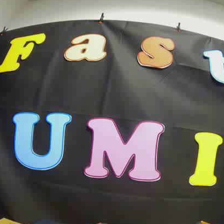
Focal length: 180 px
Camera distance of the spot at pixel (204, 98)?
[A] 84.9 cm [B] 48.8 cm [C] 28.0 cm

A

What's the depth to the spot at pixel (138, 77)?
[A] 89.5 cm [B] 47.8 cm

A

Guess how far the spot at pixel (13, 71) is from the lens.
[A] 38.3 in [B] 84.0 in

A

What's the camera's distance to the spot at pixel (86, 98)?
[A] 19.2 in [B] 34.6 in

B

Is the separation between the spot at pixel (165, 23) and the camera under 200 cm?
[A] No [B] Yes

B

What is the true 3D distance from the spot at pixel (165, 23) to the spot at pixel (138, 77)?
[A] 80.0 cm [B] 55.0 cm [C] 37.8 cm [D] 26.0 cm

B

